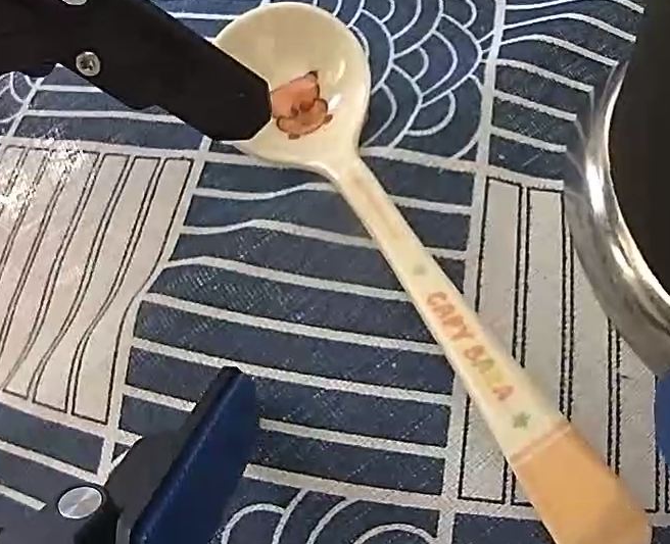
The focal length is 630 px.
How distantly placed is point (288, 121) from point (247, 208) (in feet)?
0.083

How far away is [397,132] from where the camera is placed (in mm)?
151

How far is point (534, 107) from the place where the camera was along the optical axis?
148 millimetres

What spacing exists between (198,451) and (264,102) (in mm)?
71

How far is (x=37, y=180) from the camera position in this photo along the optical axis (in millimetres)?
169

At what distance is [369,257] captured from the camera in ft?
0.454

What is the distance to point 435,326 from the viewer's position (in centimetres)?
11.9

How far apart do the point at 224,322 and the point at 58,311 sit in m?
0.046

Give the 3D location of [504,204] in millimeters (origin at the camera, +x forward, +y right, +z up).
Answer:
(139, 38, 15)

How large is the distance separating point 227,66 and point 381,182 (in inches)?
1.84

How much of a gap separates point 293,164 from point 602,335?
8.1 cm

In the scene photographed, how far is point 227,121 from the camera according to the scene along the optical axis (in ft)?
0.418

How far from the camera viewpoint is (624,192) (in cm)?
11.8

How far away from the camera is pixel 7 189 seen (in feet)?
0.555

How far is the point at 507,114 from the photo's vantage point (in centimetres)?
14.7

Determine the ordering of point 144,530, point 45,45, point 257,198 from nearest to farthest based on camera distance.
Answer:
1. point 144,530
2. point 45,45
3. point 257,198

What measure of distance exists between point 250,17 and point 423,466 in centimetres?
11.6

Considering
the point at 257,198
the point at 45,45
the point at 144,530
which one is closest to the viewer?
the point at 144,530

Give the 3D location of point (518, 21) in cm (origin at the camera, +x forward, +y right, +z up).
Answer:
(16.2, 5.0, 7.1)

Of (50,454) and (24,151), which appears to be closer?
(50,454)

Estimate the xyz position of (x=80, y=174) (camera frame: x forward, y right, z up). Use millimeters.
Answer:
(166, -73, 26)

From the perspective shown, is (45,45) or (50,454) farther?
(50,454)

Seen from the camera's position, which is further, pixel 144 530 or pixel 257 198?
pixel 257 198
